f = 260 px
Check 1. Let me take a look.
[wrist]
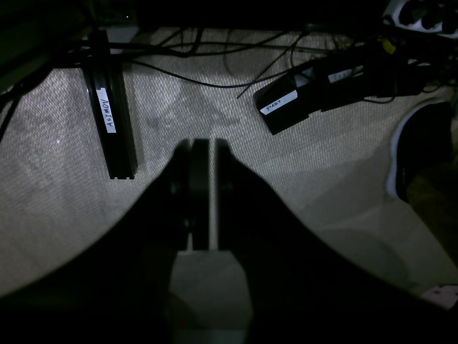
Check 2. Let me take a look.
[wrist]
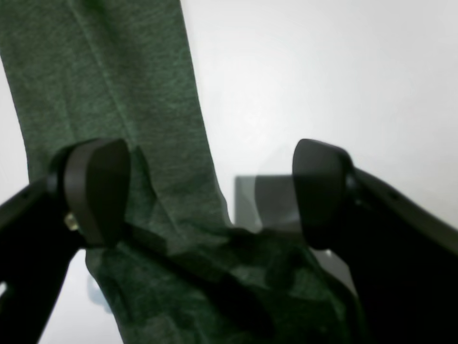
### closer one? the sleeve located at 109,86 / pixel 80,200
pixel 80,200

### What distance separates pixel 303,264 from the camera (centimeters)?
10.4 centimetres

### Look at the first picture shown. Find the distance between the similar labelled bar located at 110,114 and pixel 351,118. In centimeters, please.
51.7 centimetres

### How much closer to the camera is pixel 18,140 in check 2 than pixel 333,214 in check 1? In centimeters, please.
63.5 centimetres

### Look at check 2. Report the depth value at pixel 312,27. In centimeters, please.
12.1 centimetres

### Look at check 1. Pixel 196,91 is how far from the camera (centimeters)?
52.6 centimetres

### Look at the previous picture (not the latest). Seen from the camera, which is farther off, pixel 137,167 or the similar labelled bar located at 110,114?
pixel 137,167

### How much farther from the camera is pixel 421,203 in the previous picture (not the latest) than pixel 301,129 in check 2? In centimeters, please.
48.8 centimetres

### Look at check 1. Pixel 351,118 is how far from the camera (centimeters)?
60.0 centimetres

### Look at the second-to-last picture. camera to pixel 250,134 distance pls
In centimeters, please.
59.2 centimetres

